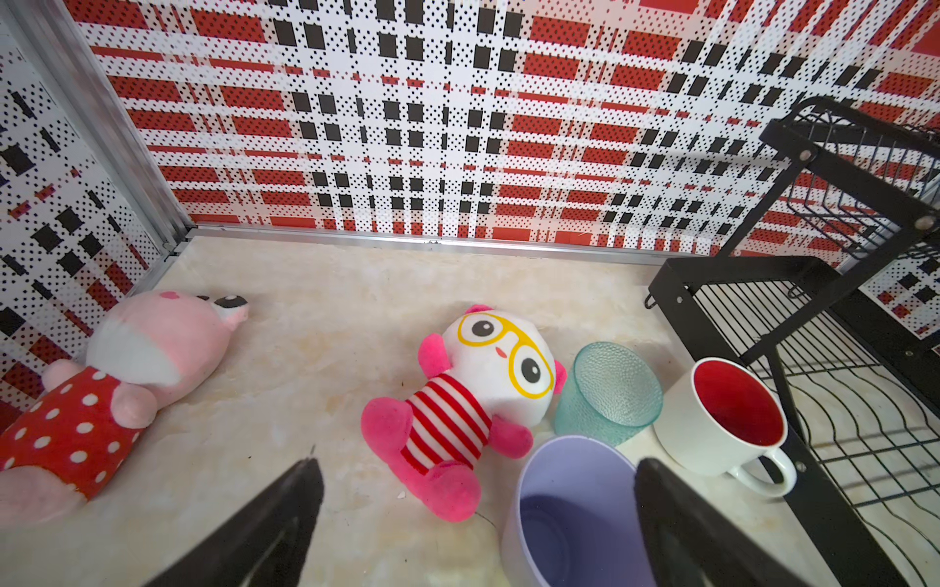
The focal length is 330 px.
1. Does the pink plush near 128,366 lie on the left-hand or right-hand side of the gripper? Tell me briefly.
Hmm, left.
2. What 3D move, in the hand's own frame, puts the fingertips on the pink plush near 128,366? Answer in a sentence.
Move the gripper 28.1 cm to the left, 8.4 cm down and 15.0 cm forward.
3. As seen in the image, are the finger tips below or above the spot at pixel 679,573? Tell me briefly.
In the image, the finger tips are above the spot at pixel 679,573.
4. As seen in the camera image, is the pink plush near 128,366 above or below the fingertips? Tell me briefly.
In the camera image, the pink plush near 128,366 is above the fingertips.
